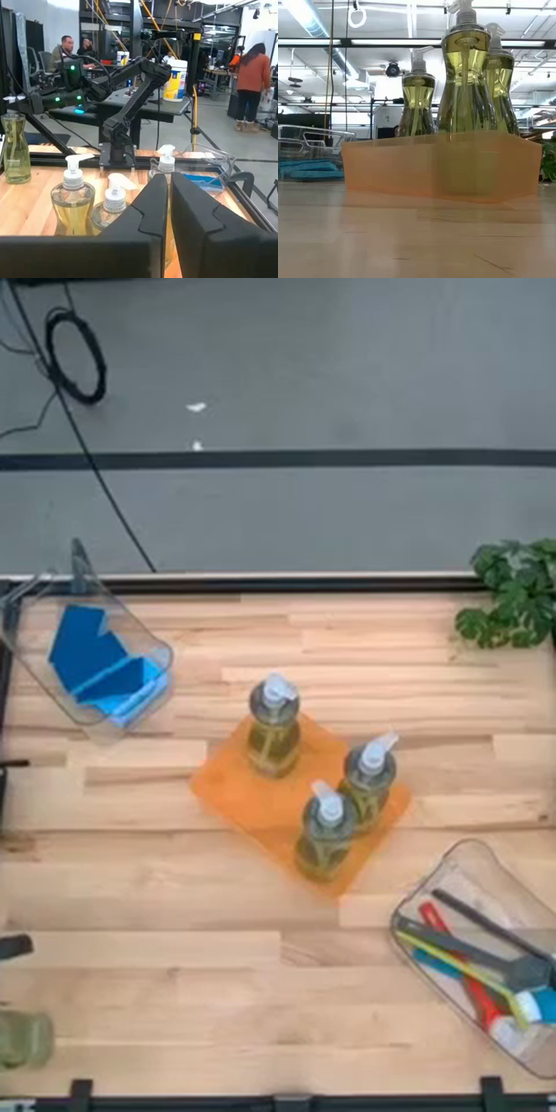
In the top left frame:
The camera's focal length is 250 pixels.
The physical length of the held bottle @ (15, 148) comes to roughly 21.2cm.
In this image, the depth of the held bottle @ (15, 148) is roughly 70.8cm.
